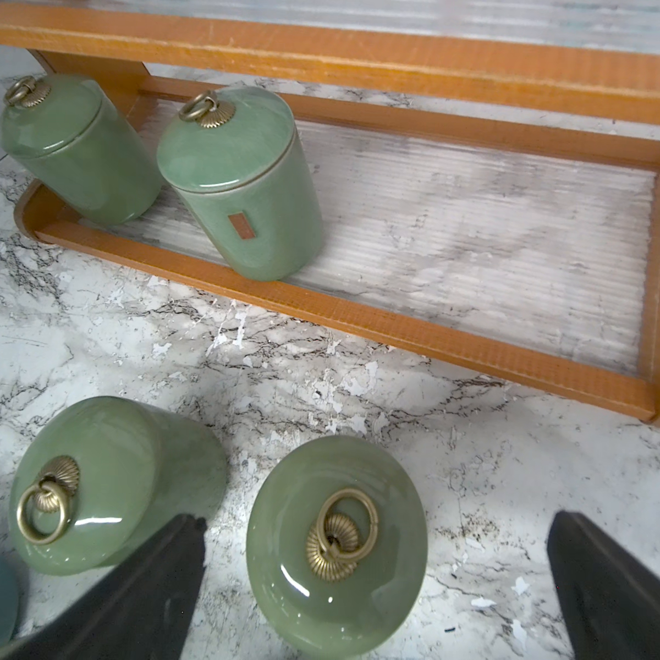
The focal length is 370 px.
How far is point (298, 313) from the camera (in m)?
0.25
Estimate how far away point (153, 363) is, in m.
0.28
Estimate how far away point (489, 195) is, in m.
0.29
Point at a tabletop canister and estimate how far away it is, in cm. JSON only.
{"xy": [337, 570], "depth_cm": 13.2}
